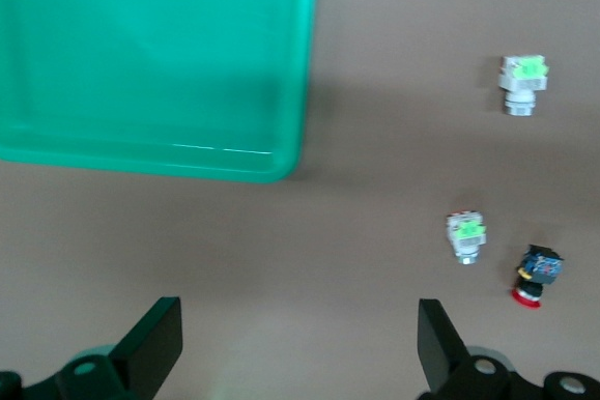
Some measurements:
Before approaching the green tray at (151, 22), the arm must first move 16.7 centimetres to the left and 17.6 centimetres up.
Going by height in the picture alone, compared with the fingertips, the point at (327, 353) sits lower.
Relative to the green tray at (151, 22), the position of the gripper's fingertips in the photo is lower.
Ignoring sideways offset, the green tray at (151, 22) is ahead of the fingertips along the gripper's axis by 25.5 centimetres.
